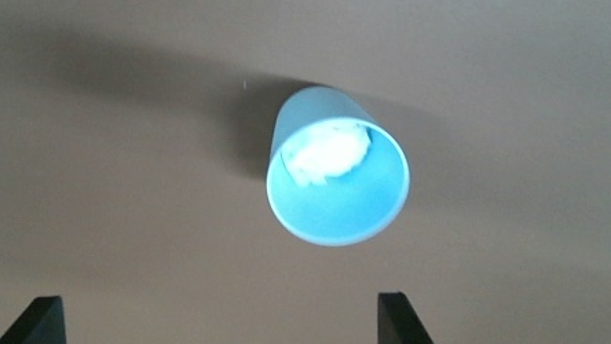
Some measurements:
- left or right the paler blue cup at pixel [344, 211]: right
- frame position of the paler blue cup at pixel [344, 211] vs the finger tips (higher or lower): higher
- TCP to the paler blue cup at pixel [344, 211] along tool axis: 14.8 centimetres
